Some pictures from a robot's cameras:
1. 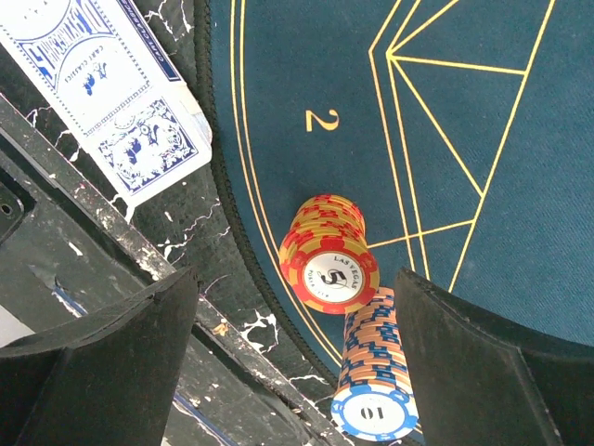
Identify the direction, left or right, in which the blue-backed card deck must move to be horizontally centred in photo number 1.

Right

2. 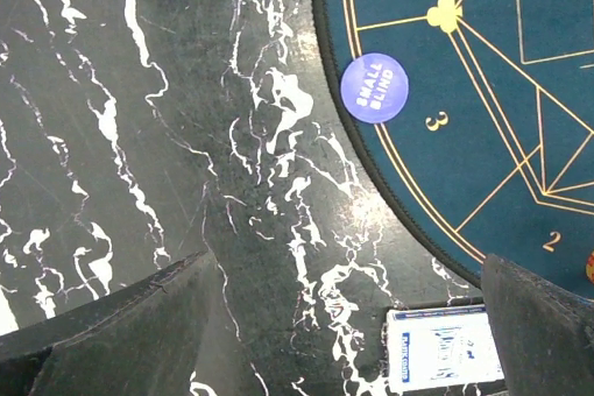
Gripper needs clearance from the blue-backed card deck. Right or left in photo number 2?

Left

